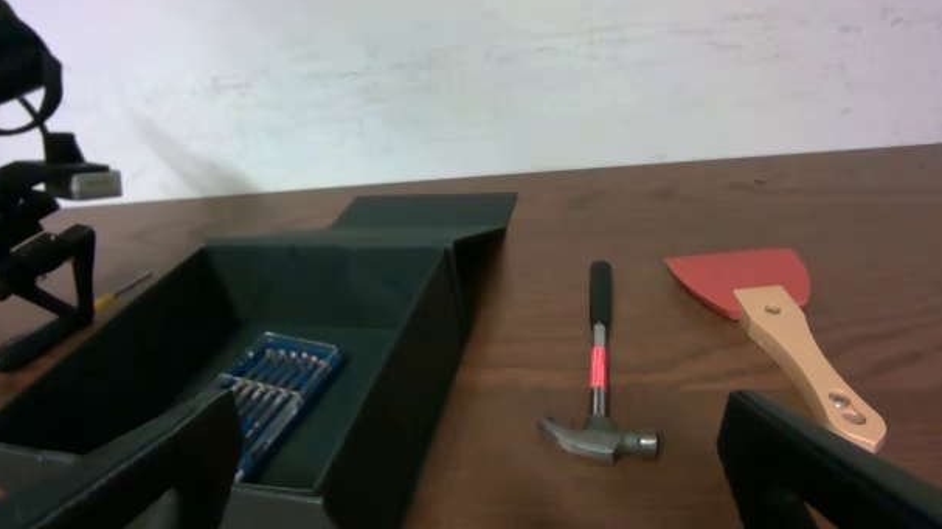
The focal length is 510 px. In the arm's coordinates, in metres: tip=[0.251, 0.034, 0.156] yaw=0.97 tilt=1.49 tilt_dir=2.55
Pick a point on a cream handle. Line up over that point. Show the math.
Cream handle: pixel (776, 326)
Where the gripper would land: below the image
Offset right in the image ≈ 0.167 m
Offset up in the image ≈ 0.186 m
Image right, in the arm's axes = (cos(yaw), sin(yaw)) = (cos(0.97), sin(0.97)) = (0.565, 0.825)
Image up, in the arm's axes = (-sin(yaw), cos(yaw)) = (-0.825, 0.565)
Move = offset right × image right + offset up × image up = 0.167 × (0.565, 0.825) + 0.186 × (-0.825, 0.565) = (-0.059, 0.243) m
Goal = tip + move = (0.251, 0.034) + (-0.059, 0.243) = (0.192, 0.277) m
Distance to move = √((-0.059)² + 0.243²) = 0.250 m
Already lined up (within 0.02 m)? 0.250 ≥ 0.02, so no
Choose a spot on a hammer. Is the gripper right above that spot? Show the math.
Hammer: pixel (599, 442)
Where the gripper would land: below the image
Offset right in the image ≈ 0.041 m
Offset up in the image ≈ 0.118 m
Image right, in the arm's axes = (cos(yaw), sin(yaw)) = (cos(0.97), sin(0.97)) = (0.565, 0.825)
Image up, in the arm's axes = (-sin(yaw), cos(yaw)) = (-0.825, 0.565)
Move = offset right × image right + offset up × image up = 0.041 × (0.565, 0.825) + 0.118 × (-0.825, 0.565) = (-0.074, 0.100) m
Goal = tip + move = (0.251, 0.034) + (-0.074, 0.100) = (0.177, 0.134) m
Distance to move = √((-0.074)² + 0.100²) = 0.124 m
Lined up (within 0.02 m)? 0.124 ≥ 0.02, so no
